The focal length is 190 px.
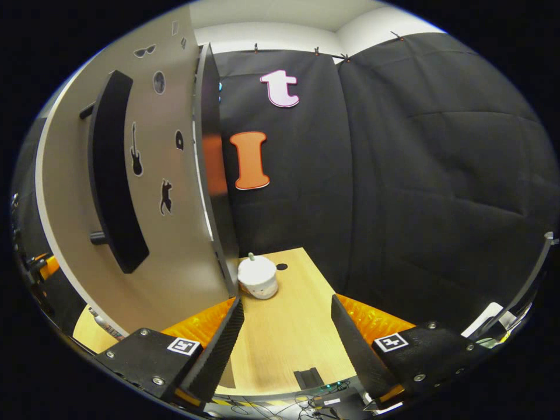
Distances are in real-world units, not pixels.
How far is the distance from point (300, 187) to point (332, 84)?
72.6 cm

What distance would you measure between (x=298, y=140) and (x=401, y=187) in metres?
0.542

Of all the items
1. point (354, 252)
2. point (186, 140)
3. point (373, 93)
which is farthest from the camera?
point (354, 252)

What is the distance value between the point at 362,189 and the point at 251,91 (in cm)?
81.1

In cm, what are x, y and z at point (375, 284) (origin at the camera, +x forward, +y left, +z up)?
(83.9, -51.8, -45.8)

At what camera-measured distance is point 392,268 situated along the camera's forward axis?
0.728 metres

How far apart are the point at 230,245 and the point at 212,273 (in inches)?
8.72

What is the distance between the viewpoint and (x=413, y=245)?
0.621 metres

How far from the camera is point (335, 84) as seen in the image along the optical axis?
80.6cm

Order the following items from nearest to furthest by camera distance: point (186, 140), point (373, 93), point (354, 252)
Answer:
point (186, 140) → point (373, 93) → point (354, 252)

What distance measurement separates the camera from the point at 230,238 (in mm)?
611

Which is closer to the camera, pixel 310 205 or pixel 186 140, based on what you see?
pixel 186 140

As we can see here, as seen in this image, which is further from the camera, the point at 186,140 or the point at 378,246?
the point at 378,246

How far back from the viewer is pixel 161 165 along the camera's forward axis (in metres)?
0.195

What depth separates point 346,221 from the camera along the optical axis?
3.260 ft

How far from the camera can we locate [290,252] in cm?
91.8

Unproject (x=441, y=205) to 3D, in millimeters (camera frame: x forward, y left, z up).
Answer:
(481, -585, 23)

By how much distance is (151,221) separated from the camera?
0.526 feet

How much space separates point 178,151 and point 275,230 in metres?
0.741

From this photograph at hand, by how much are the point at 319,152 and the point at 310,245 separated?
56.6cm

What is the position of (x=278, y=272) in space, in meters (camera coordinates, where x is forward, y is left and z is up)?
(0.755, 0.007, -0.305)

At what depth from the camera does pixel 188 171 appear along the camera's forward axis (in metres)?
0.313

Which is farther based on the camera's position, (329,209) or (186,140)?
(329,209)
